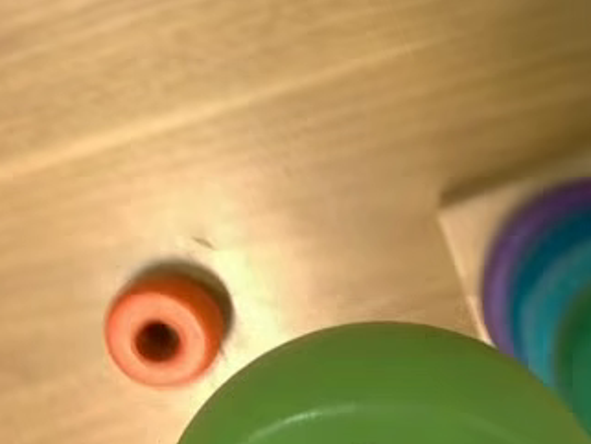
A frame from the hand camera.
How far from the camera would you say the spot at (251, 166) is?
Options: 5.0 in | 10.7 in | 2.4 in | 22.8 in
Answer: 10.7 in
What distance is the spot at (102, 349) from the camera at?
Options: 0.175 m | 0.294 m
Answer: 0.294 m
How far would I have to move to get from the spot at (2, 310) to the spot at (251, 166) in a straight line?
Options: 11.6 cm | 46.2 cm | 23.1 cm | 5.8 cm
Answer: 11.6 cm
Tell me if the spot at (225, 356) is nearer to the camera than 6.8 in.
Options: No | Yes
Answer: No
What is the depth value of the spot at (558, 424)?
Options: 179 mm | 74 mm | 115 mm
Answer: 74 mm
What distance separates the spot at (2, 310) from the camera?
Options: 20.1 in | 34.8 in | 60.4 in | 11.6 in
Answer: 11.6 in
